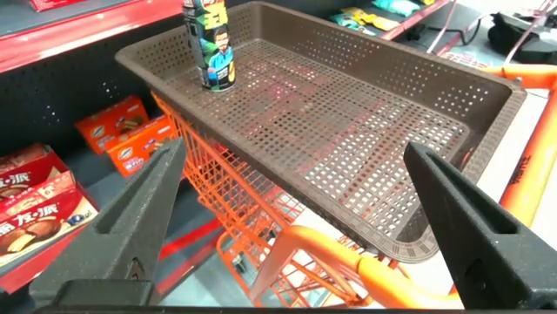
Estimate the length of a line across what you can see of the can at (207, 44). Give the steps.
Physical span ≈ 6.1 cm
Endpoints: (190, 47), (229, 41)
Apparent span = √((229 - 190)² + (47 - 41)²) = 39 px
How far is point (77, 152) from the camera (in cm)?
73.9
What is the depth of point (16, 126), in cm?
62.7
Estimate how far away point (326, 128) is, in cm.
45.2
